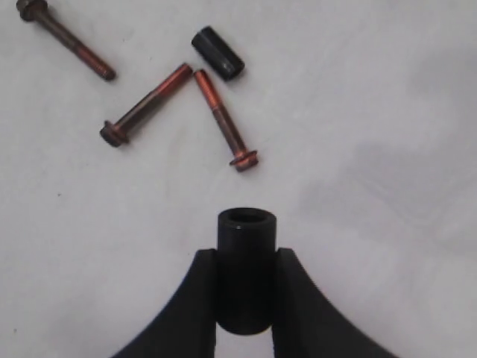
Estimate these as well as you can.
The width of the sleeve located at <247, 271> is 0.7 inches.
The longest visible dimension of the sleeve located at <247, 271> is 1.5 inches.
